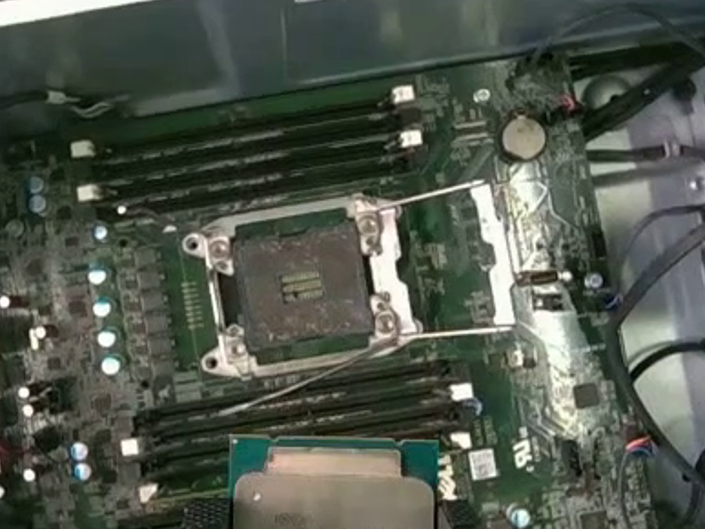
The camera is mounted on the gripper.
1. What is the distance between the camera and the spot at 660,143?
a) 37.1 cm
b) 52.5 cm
a) 37.1 cm
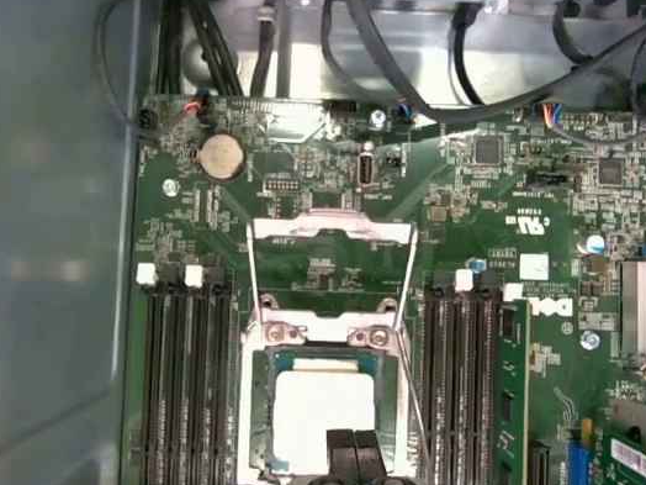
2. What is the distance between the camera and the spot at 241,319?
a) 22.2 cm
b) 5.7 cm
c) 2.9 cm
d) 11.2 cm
a) 22.2 cm
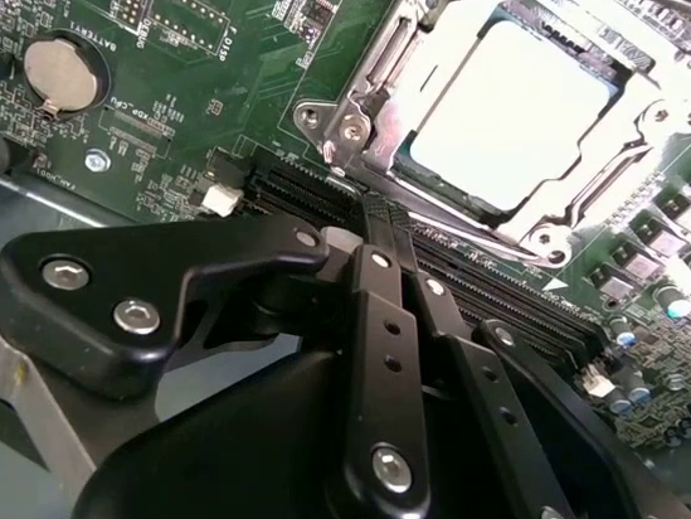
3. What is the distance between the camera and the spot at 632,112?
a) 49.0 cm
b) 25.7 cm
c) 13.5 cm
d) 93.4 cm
c) 13.5 cm
